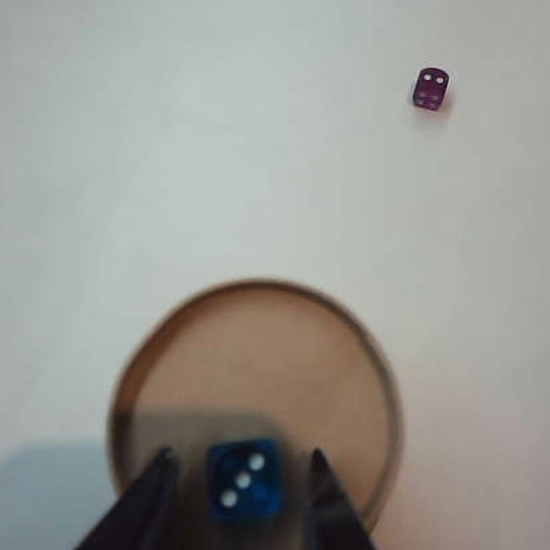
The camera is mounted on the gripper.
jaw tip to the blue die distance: 1 centimeter
